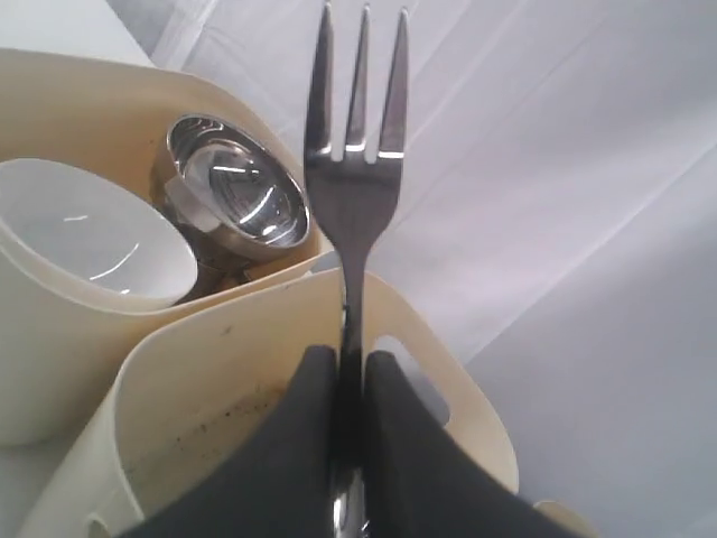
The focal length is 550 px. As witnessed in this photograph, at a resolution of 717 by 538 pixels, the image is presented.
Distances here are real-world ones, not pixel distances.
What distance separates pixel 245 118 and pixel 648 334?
402mm

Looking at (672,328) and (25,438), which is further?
(672,328)

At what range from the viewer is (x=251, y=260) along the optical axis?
0.37 metres

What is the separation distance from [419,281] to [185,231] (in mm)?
338

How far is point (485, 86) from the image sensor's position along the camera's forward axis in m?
0.56

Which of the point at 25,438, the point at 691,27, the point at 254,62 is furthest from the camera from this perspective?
the point at 254,62

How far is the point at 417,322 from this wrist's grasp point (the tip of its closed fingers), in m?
0.29

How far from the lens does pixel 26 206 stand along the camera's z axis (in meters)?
0.28

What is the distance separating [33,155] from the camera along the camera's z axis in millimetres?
352

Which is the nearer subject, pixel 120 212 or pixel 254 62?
pixel 120 212

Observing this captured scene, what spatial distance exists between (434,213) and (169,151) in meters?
0.33

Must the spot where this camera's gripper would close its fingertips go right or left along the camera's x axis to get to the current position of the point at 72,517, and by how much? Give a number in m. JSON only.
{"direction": "left", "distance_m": 0.107}

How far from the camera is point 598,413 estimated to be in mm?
537

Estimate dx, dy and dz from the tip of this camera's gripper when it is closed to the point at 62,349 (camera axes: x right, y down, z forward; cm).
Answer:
(-12.8, 1.3, 12.2)

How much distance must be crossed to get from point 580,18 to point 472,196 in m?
0.19

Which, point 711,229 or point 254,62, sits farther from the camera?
point 254,62

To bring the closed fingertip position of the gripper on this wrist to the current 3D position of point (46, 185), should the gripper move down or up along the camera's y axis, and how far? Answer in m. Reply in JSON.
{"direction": "up", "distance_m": 0.065}

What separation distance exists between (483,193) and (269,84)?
30.3 centimetres

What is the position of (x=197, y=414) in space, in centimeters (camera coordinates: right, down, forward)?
(-10.3, 10.8, 35.9)

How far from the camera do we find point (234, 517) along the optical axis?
0.200ft

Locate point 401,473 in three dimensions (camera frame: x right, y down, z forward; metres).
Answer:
(0.006, 0.029, 0.072)

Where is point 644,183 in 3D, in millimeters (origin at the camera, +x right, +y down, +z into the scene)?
(254, -56, 492)

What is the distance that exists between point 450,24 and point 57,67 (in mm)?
374

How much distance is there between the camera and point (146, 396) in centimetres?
27.8

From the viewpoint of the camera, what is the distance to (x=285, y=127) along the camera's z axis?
690mm

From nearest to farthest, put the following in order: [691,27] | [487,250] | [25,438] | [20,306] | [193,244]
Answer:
[20,306] → [25,438] → [193,244] → [691,27] → [487,250]

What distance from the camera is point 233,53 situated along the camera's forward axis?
2.324ft
